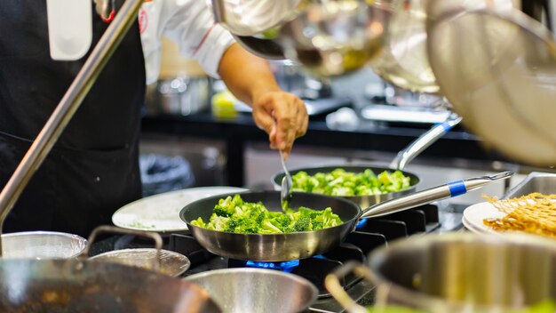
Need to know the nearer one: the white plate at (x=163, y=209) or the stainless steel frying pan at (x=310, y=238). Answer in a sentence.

The stainless steel frying pan is the nearer one.

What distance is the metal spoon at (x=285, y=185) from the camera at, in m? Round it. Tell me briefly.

Estimated at 1.8 m.

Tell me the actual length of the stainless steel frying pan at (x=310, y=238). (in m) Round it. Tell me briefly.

0.5 m.

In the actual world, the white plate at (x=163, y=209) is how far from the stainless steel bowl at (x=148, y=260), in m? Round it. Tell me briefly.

Looks like 0.4 m.

